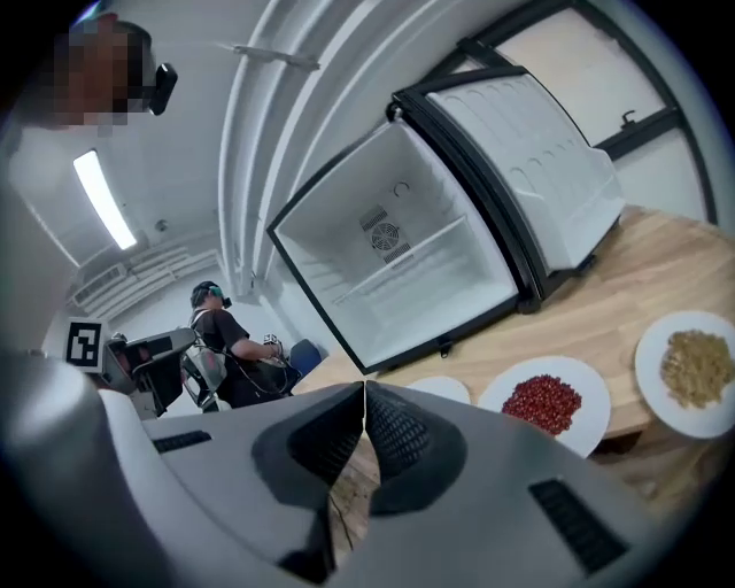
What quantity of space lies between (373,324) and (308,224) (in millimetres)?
354

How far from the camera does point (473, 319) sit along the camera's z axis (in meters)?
0.312

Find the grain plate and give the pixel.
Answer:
(695, 373)

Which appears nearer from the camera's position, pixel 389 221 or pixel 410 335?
pixel 410 335

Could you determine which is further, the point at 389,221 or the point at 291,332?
the point at 291,332

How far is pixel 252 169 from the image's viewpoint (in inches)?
33.08

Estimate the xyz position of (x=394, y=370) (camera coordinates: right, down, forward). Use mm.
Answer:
(70, 183, 410)

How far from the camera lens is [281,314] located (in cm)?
242.2

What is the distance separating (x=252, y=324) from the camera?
2.401m

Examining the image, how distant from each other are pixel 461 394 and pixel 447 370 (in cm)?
7.4

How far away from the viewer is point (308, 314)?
214.0 cm

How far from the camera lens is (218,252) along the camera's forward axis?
209.2 centimetres

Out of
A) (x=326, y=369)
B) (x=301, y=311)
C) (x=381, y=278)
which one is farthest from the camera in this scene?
(x=301, y=311)

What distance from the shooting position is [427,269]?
0.508 meters

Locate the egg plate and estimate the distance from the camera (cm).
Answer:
(441, 387), 26.6 cm

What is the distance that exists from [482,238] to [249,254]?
211.7cm

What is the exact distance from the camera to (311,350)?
212.0cm

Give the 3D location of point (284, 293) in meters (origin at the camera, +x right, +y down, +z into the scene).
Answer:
(-1.115, -0.047, 2.231)

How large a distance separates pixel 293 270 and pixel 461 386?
0.420 meters
